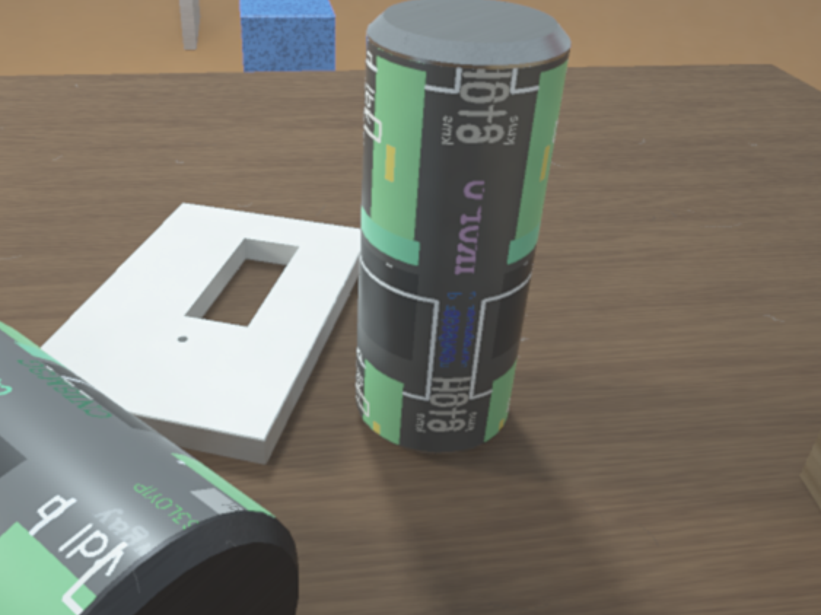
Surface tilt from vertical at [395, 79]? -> 0 deg
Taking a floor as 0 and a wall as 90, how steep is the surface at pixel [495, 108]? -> 90 deg
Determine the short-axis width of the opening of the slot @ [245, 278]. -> 1.0 inches
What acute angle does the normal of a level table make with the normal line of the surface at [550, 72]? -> 90 deg
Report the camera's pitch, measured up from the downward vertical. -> 56 deg
